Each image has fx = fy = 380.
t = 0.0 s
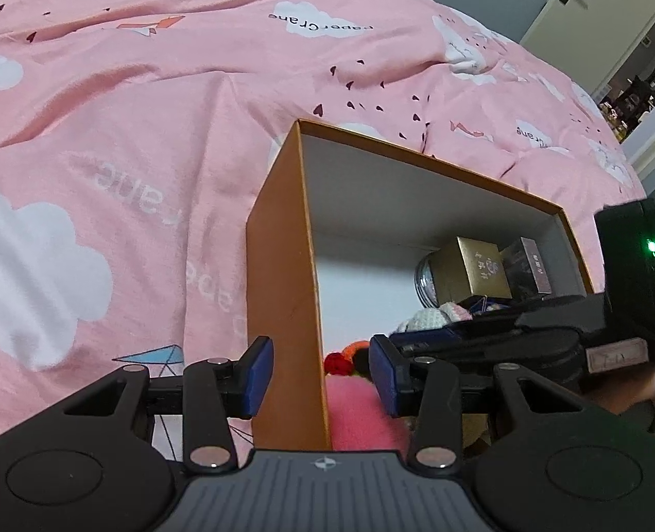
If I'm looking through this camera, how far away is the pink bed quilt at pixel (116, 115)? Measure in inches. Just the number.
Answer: 9.5
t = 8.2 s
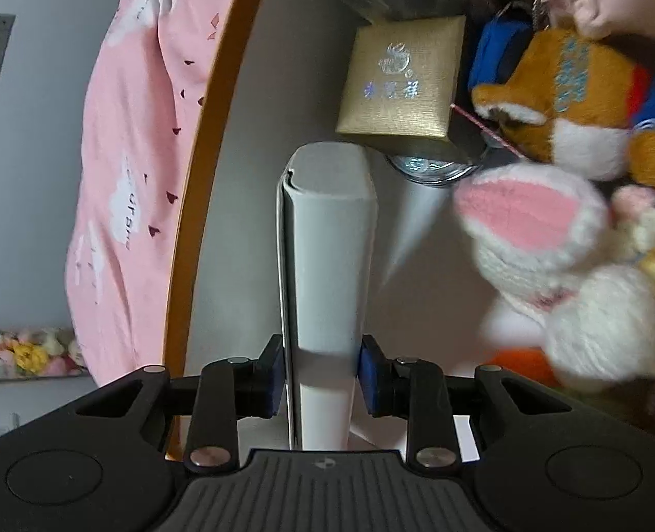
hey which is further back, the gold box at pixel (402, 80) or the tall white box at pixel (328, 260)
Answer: gold box
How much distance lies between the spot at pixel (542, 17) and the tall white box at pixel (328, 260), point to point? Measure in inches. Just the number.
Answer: 4.4
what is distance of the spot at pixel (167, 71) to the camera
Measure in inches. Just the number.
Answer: 15.9
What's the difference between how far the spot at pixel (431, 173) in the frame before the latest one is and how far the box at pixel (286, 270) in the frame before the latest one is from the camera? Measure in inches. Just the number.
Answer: 2.8
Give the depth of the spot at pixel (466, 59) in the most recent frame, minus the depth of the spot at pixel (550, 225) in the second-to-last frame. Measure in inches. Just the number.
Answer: -9.5
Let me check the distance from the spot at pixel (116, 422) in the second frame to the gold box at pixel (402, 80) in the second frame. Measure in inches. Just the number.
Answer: 5.7
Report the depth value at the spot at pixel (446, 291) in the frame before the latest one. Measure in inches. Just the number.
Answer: 13.6
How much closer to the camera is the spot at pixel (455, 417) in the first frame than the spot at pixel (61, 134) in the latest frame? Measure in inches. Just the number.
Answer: 53.9
